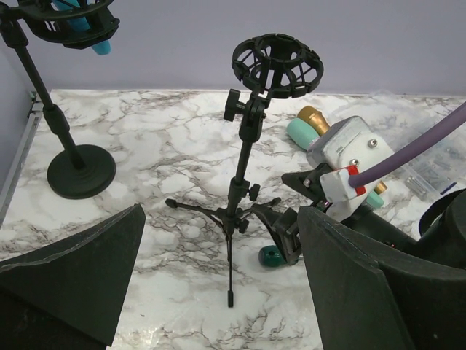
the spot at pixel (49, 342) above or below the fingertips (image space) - Below
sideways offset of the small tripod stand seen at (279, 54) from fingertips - Right by 5.3 centimeters
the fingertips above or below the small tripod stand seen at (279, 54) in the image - Below
